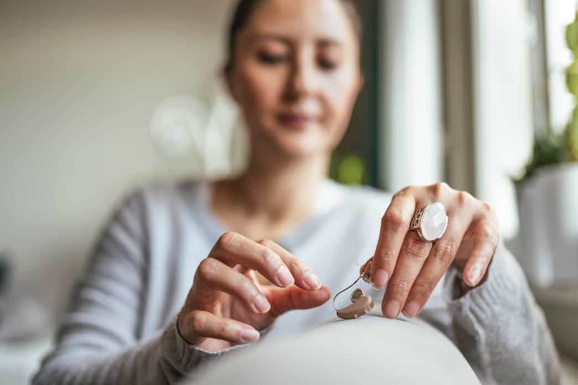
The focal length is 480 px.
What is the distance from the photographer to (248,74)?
2.43ft

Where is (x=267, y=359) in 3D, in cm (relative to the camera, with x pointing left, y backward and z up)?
(1, -22, -8)

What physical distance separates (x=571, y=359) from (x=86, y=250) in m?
2.32

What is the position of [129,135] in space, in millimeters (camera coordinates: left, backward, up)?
(825, -2504, 296)

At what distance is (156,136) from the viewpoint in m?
2.52

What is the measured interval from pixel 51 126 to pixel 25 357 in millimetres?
1243

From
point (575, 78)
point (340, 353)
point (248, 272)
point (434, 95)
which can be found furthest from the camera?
point (434, 95)

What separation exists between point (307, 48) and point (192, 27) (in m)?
2.08

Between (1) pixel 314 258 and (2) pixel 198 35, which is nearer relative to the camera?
(1) pixel 314 258

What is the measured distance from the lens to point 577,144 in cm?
66

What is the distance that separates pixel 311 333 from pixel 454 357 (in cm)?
10

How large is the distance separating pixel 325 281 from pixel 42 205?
2.41 meters

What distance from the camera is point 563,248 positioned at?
62 cm

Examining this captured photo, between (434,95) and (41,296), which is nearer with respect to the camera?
(434,95)

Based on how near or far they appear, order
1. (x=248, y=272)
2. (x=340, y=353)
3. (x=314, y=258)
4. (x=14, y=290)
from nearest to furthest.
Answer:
(x=340, y=353), (x=248, y=272), (x=314, y=258), (x=14, y=290)

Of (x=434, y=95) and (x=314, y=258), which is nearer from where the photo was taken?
(x=314, y=258)

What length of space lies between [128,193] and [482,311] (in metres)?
2.33

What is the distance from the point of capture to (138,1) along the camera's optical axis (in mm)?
2539

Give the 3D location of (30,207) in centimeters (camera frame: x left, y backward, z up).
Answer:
(131, -245, -8)

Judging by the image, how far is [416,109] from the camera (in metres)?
1.51

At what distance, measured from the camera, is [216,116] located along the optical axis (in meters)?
2.53

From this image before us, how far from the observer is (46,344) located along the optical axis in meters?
1.79

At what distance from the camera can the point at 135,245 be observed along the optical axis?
30.8 inches
